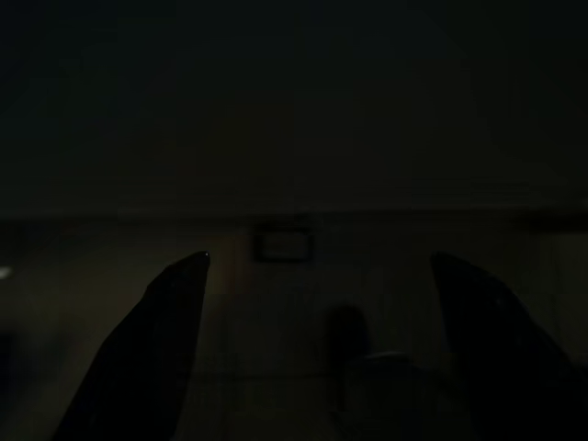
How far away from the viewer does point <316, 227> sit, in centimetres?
67.2 cm.

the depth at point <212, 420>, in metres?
0.619 m.

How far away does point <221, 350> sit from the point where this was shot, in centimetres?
64.0 cm.

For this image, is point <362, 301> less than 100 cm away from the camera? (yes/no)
Yes.

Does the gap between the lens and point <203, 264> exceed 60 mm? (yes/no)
Yes.

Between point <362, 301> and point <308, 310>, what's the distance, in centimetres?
9.5 cm.

